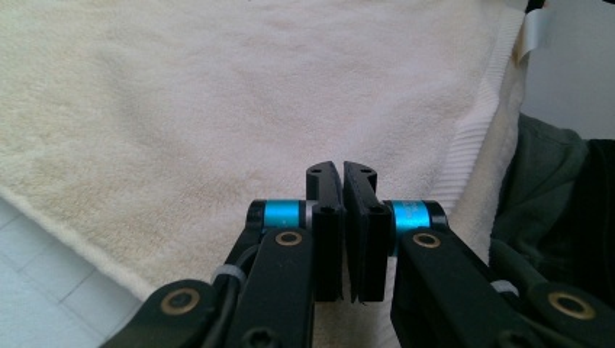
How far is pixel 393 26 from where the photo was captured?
0.246 metres

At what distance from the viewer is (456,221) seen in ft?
0.435

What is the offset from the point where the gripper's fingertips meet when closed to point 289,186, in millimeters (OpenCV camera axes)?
(-18, -2, 35)

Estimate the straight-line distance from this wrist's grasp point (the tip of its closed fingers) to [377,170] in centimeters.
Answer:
4.9

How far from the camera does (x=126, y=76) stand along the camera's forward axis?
0.196 m

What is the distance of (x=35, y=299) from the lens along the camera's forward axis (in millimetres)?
114

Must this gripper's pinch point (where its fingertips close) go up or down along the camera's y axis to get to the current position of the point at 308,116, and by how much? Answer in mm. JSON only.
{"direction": "up", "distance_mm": 41}

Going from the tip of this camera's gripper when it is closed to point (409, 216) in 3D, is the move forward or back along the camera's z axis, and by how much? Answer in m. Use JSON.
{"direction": "back", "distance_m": 0.031}

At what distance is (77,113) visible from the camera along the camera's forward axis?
0.575 ft

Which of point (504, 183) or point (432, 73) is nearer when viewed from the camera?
point (432, 73)

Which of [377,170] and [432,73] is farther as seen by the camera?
[432,73]

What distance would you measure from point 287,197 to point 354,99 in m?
0.089

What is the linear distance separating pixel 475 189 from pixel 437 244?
0.098m

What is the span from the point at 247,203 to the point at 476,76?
0.177 m

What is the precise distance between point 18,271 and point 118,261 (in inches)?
1.42

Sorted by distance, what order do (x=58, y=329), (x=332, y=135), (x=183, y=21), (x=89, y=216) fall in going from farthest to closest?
(x=183, y=21) → (x=332, y=135) → (x=89, y=216) → (x=58, y=329)

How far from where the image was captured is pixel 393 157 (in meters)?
0.162

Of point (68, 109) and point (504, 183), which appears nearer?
point (68, 109)

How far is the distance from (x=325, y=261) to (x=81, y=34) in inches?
9.60

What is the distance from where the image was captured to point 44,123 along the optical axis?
16.9 cm

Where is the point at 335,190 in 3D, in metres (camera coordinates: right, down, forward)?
(0.008, 0.005, 0.091)

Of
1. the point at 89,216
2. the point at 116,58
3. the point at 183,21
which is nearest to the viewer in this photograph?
the point at 89,216

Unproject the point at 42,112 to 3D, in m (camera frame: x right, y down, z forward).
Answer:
(-0.148, -0.035, 0.175)

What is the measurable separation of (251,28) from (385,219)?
0.206 m

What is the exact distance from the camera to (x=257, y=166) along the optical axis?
6.25 inches

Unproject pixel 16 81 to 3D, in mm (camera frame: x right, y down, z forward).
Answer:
(-174, -55, 187)

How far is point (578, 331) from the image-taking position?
0.164ft
